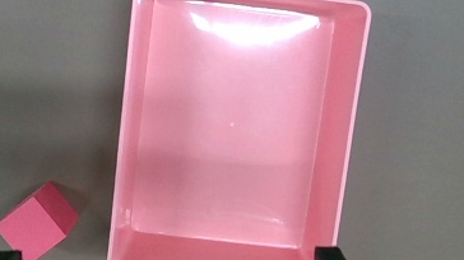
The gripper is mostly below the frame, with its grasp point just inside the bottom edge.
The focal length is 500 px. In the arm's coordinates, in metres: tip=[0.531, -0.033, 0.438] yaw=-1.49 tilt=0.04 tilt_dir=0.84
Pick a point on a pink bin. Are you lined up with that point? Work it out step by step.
Pink bin: at (346, 101)
Going straight down, the gripper lands at: (199, 94)
Error right in the picture ≈ 0.158 m
Error up in the picture ≈ 0.001 m
Picture right, in the arm's axes = (cos(yaw), sin(yaw)) = (cos(-1.49), sin(-1.49)) = (0.081, -0.997)
Picture up, in the arm's axes = (-sin(yaw), cos(yaw)) = (0.997, 0.081)
Move = error right × picture right + error up × picture up = 0.158 × (0.081, -0.997) + 0.001 × (0.997, 0.081) = (0.014, -0.157) m
Goal = tip + move = (0.531, -0.033) + (0.014, -0.157) = (0.545, -0.190) m
Distance to move = √(0.014² + (-0.157)²) = 0.158 m
Lined up (within 0.02 m)? 0.158 ≥ 0.02, so no
